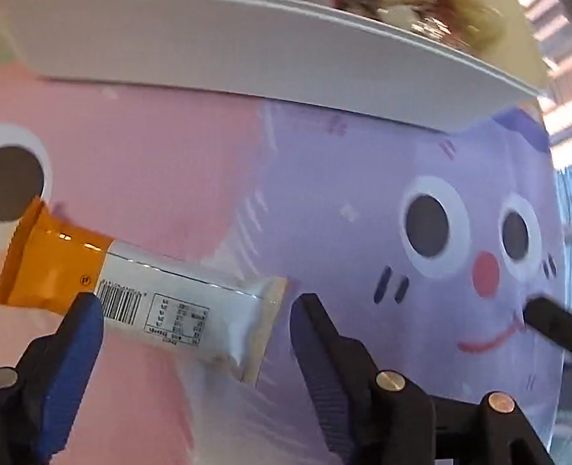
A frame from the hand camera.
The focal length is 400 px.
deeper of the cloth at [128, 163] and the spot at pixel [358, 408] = The cloth at [128, 163].
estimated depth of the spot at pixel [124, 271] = 161 mm.
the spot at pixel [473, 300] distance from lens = 255 mm.
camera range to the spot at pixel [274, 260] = 206 mm.
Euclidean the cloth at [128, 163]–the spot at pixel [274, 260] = 89 mm.
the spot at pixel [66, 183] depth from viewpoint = 173 mm.
